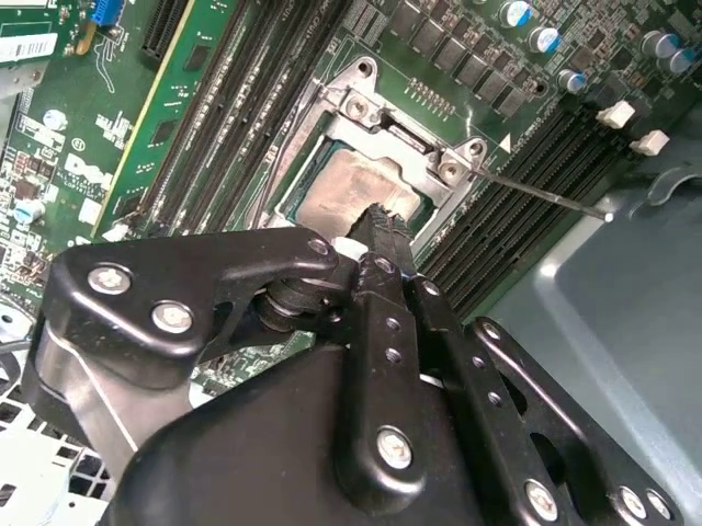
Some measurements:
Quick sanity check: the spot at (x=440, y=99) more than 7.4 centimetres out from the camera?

Yes.

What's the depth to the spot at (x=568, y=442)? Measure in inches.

About 3.7 inches.

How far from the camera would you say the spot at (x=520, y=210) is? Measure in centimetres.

About 19.6 centimetres.

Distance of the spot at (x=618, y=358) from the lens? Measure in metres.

About 0.156 metres.

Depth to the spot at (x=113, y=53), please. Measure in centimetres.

About 16.0 centimetres.

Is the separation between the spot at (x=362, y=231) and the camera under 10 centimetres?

No.

